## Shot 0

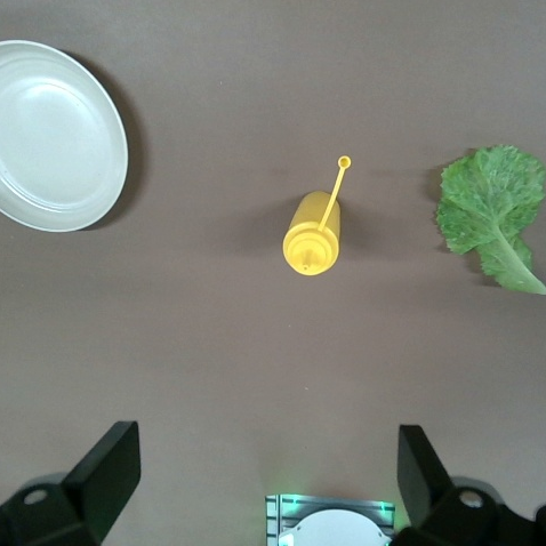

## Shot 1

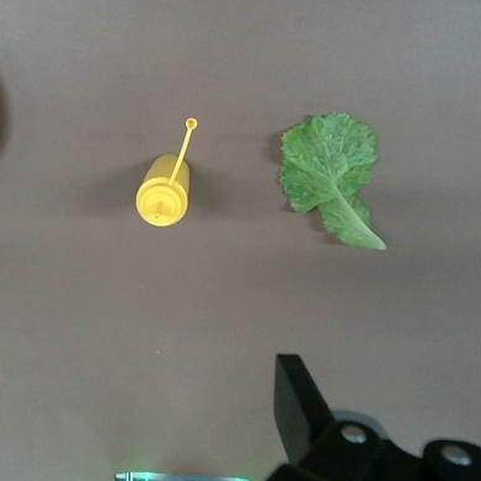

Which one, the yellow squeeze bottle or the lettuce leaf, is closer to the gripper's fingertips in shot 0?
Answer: The yellow squeeze bottle
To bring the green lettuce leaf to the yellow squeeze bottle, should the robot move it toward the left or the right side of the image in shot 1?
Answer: Left
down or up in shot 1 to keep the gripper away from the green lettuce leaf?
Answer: Down
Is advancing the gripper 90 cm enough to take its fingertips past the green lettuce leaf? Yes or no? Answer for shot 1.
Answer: Yes
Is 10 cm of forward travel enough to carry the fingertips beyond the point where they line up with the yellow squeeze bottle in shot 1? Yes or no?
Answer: No
